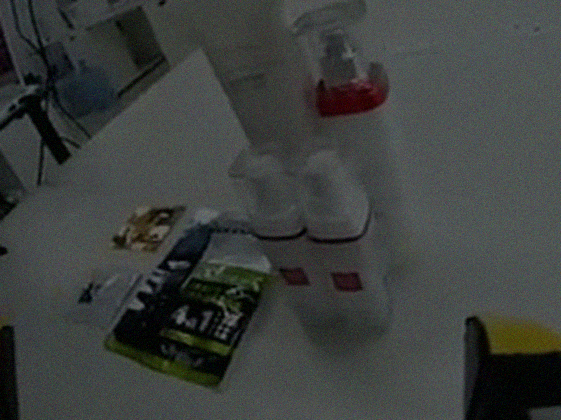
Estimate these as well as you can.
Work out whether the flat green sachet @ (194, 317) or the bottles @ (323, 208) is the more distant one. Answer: The flat green sachet
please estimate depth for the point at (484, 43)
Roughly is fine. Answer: About 47cm
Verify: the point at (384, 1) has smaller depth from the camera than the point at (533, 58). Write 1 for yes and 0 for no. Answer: 0
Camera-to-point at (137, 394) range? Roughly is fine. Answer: About 26cm
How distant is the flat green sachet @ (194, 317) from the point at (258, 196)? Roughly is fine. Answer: About 13cm
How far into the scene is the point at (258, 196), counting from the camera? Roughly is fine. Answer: About 20cm
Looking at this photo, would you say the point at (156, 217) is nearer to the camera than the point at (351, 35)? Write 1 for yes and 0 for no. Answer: 0
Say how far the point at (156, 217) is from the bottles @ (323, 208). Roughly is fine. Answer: About 27cm
